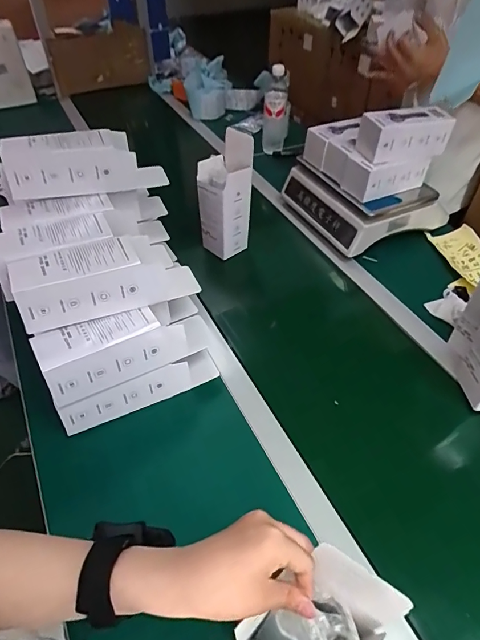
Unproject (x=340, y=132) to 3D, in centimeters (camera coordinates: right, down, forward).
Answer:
(21.9, -40.9, 89.1)

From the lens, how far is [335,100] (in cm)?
181.5

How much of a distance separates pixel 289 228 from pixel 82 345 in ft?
1.797

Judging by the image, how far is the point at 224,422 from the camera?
2.316 feet

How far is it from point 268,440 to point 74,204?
0.524m

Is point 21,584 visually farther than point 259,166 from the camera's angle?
No

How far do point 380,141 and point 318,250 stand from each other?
0.238 metres

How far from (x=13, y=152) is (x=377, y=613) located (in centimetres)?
74.4

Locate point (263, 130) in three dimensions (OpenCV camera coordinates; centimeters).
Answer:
(6.9, -55.6, 120.0)

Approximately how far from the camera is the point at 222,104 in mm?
1368

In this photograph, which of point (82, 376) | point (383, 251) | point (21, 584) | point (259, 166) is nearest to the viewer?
point (21, 584)

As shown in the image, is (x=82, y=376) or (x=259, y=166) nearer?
(x=82, y=376)

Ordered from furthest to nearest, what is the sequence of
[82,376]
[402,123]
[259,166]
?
[259,166]
[402,123]
[82,376]

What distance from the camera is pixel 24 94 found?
4.579 feet

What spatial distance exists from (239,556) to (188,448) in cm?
42.9

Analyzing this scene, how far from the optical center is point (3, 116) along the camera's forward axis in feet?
4.445

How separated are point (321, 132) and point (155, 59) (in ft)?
3.308

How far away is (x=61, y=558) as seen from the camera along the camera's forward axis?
0.318 meters

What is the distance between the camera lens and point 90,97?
1488 millimetres

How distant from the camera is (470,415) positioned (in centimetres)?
65.8

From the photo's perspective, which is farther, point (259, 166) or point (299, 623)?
point (259, 166)

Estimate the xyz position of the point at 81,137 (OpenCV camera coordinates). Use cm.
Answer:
(-24.3, -28.0, 62.7)

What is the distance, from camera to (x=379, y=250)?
2.895 ft
